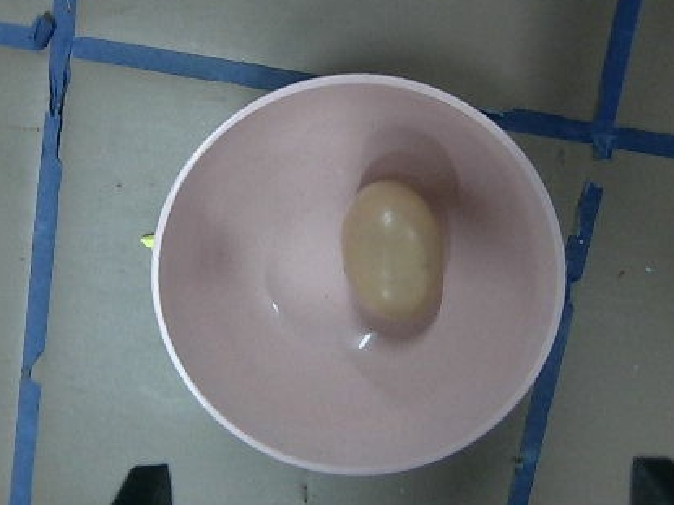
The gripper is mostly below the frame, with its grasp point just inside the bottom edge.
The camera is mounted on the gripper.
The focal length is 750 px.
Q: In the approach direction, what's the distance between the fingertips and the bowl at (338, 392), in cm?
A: ~15.3 cm
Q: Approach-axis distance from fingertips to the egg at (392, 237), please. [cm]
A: ~13.4 cm
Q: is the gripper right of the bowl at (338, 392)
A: Yes
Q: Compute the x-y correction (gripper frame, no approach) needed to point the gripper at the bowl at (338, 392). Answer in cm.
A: Left 1.2 cm, down 3.5 cm
